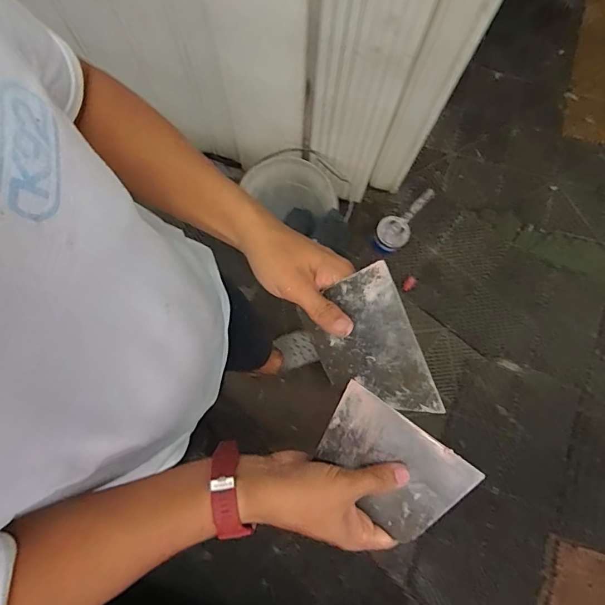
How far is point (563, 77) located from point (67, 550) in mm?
2149

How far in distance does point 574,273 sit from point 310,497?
158.2 centimetres

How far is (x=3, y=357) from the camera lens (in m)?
0.234

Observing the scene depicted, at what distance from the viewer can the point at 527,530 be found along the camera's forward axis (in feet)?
4.588

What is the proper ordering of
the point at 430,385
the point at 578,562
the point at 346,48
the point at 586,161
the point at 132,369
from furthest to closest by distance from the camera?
the point at 586,161 → the point at 578,562 → the point at 346,48 → the point at 430,385 → the point at 132,369

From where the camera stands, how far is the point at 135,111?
40.0 centimetres

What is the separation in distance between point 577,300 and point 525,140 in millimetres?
644

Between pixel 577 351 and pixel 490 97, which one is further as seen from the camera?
pixel 490 97

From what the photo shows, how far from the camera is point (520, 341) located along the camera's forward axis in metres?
1.525

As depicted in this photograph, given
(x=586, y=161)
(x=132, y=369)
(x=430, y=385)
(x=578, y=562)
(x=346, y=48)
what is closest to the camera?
(x=132, y=369)

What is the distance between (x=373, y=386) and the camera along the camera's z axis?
405 mm

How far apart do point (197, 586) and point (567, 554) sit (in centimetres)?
118.6

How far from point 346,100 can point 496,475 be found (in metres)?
1.258

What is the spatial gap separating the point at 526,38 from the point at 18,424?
2127mm

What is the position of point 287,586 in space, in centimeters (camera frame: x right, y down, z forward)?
(-4.9, 91.1, 138.2)

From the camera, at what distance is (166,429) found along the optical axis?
445 millimetres

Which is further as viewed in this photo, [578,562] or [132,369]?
[578,562]

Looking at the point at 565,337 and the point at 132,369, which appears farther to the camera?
the point at 565,337

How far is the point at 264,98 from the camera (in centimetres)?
113.6

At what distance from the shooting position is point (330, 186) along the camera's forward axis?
1305 millimetres

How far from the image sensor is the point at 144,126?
0.400m

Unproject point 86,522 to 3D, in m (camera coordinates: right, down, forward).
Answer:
(-0.178, 0.181, 0.354)

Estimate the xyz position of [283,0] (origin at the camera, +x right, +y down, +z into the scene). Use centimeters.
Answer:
(-3.6, -58.2, 82.9)
